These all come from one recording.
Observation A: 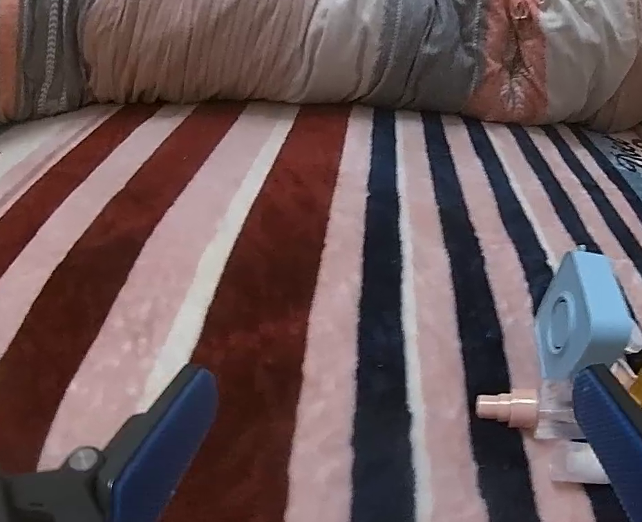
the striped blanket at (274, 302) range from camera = 300 mm.
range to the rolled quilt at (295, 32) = 489 mm.
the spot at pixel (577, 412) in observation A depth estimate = 96 mm.
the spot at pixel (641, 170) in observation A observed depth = 510 mm.
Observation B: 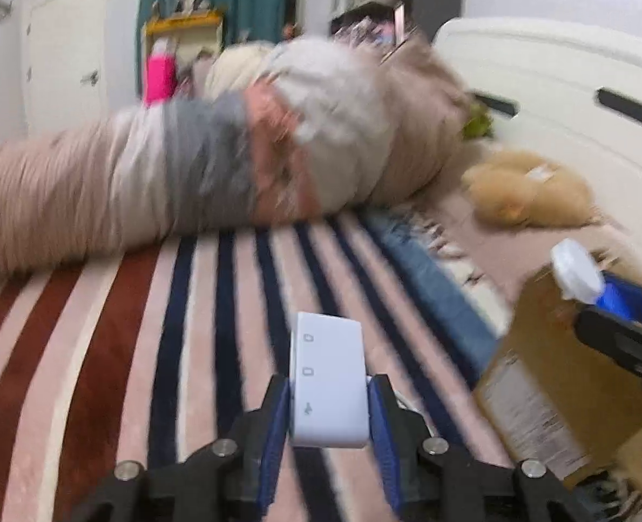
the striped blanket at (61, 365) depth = 304 mm.
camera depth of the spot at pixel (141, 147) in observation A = 475 mm.
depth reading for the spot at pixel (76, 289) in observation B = 431 mm.
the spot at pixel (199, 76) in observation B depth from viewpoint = 2045 mm.
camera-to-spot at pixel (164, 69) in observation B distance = 1944 mm.
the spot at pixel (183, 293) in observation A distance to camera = 302 mm.
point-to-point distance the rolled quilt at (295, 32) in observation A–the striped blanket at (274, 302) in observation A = 371 mm.
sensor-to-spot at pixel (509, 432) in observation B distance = 251 mm.
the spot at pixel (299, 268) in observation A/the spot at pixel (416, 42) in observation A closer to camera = The spot at pixel (299, 268) in observation A.
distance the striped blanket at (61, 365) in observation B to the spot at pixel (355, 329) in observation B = 394 mm.
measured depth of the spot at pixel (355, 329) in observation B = 129 mm.
